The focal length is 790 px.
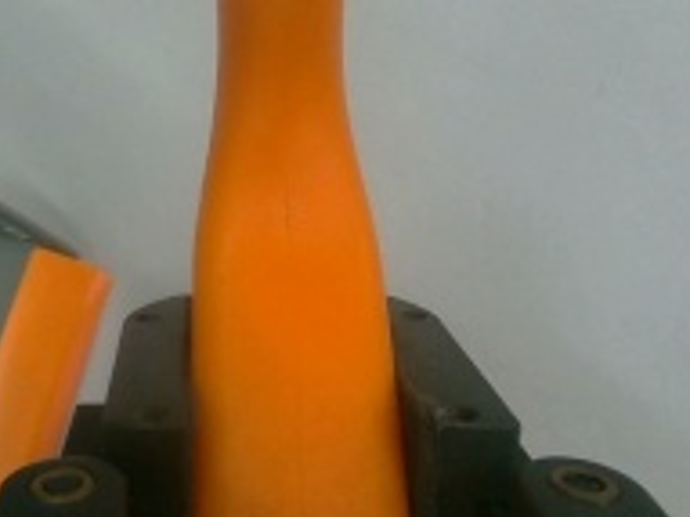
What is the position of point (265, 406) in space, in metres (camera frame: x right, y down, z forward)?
(-0.009, 0.016, 0.083)

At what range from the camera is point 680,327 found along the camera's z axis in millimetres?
169

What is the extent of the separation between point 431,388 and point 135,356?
0.109 ft

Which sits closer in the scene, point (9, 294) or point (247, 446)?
point (247, 446)

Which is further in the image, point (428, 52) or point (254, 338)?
point (428, 52)

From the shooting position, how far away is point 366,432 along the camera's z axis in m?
0.084

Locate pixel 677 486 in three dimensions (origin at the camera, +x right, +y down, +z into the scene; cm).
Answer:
(6.0, 4.3, 15.5)

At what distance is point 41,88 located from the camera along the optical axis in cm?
17.6

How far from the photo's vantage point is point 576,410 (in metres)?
0.159

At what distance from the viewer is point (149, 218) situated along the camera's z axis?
165 millimetres

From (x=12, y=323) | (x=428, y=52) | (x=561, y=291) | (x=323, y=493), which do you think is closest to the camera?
(x=323, y=493)

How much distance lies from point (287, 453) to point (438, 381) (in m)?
0.018

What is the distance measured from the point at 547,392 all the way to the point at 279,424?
90 millimetres

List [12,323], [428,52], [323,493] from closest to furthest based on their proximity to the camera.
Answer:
[323,493] < [12,323] < [428,52]

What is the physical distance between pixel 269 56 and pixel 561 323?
8.6 cm

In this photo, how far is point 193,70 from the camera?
183 mm

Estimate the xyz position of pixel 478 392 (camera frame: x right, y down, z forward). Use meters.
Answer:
(0.014, 0.014, 0.085)

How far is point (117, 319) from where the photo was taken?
6.09 inches

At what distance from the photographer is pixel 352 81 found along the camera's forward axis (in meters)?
0.187

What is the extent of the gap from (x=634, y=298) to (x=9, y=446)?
0.126 metres

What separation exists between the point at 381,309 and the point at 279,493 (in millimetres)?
28

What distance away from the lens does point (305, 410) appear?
8.4cm
